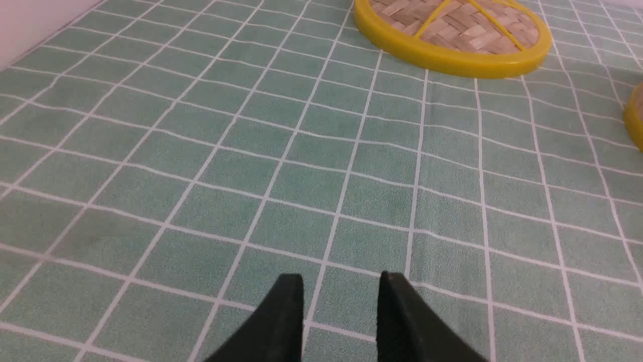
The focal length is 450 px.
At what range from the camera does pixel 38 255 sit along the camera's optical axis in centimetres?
24.4

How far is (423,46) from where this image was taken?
1.432ft

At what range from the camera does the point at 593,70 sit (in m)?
0.487

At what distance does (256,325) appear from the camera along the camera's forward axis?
0.087 m

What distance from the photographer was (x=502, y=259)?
28.1cm

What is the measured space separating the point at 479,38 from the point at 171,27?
30.2 cm

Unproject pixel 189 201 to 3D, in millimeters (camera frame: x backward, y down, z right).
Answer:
(-284, 10, -84)

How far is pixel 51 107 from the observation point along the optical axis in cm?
33.4

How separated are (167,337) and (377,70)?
30.7 cm

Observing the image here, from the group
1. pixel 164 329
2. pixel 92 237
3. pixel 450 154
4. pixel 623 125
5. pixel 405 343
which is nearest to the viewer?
pixel 405 343

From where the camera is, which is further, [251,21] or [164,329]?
[251,21]

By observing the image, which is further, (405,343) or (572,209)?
(572,209)

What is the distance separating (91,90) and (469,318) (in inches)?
12.51

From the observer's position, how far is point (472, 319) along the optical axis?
248 millimetres

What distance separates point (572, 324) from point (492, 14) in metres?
0.345

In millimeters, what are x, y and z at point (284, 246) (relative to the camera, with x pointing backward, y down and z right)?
(-268, 35, -23)

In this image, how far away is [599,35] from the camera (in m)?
0.559

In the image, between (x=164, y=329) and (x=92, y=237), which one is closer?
(x=164, y=329)

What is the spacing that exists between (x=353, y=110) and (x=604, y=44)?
0.363 m

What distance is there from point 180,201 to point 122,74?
158mm

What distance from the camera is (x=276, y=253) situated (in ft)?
0.866

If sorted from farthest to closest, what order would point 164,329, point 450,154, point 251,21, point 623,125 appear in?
1. point 251,21
2. point 623,125
3. point 450,154
4. point 164,329

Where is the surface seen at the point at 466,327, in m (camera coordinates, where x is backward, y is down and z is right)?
(-0.244, 0.076, 0.076)
